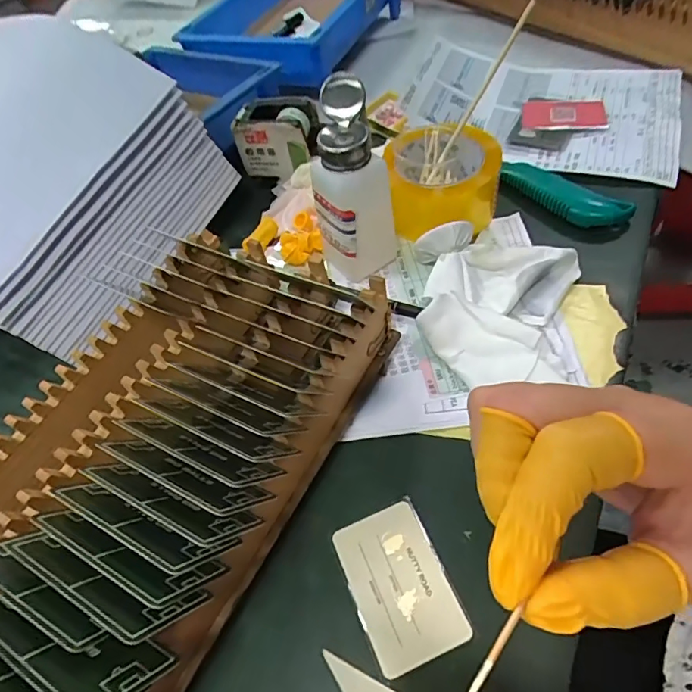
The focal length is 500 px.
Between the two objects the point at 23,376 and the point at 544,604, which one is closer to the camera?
the point at 544,604

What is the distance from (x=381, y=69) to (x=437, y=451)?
634 mm

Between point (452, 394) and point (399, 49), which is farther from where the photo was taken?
point (399, 49)

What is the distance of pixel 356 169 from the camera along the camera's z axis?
1.219 feet

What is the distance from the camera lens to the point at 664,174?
470 millimetres

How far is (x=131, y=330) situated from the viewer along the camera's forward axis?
1.173ft

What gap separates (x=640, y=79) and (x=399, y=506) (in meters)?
0.547

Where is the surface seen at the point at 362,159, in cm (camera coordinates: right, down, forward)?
(1.2, -13.9, 36.8)

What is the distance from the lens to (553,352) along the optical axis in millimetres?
374

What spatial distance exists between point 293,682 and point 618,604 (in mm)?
208

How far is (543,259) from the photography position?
16.21 inches

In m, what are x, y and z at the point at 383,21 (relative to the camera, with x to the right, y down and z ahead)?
(0.052, -0.449, 0.685)

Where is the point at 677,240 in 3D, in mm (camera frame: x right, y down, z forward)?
(904, -288, 1351)

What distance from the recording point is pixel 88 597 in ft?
0.896

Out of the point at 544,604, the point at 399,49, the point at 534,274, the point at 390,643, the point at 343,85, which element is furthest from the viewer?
the point at 399,49

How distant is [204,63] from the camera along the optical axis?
59.7 centimetres

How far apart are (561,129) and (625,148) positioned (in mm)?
66

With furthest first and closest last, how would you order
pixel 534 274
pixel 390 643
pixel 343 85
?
pixel 534 274
pixel 343 85
pixel 390 643

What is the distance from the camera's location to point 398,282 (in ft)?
1.456

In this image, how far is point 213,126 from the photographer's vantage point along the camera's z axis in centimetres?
56.5

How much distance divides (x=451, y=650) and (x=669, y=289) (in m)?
1.100

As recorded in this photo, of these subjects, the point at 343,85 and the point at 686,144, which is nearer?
the point at 343,85

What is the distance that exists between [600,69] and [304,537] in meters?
0.590
